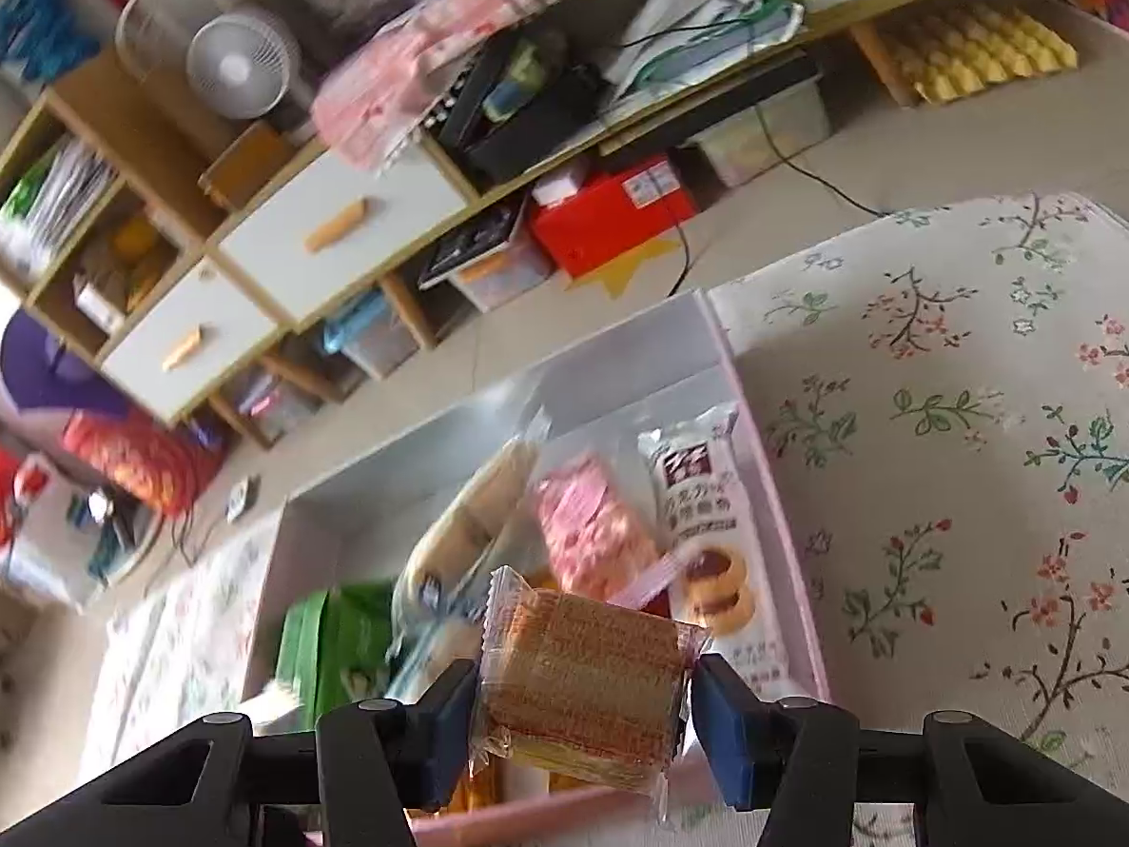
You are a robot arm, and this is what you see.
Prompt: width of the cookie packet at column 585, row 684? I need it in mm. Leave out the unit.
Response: 40

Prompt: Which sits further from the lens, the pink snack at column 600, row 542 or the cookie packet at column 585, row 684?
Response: pink snack

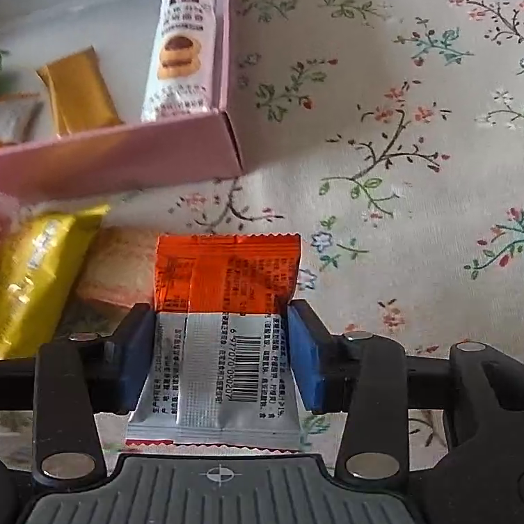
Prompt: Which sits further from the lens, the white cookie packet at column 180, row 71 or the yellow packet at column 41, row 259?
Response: white cookie packet

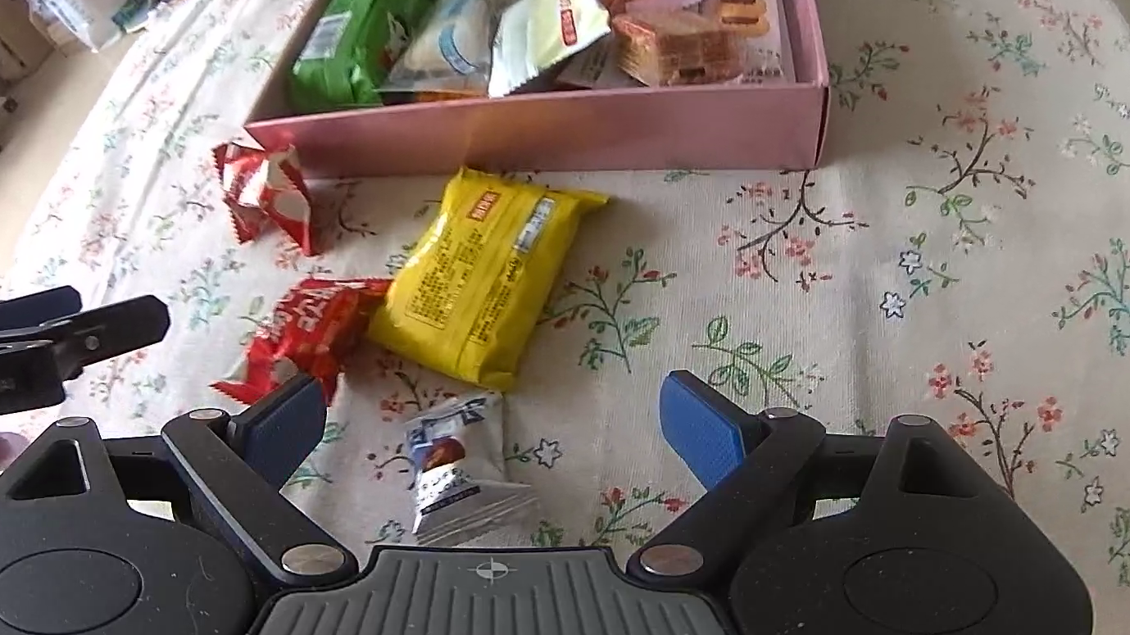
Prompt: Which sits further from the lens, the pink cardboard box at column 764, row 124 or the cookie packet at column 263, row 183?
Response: cookie packet

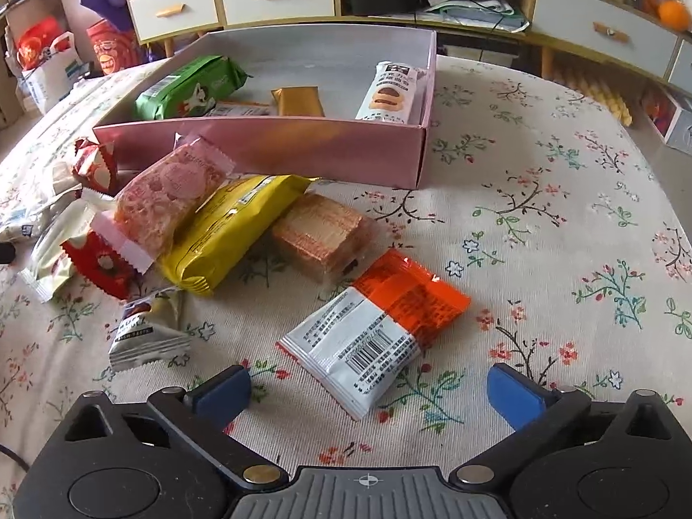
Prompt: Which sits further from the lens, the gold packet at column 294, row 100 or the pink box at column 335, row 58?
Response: pink box

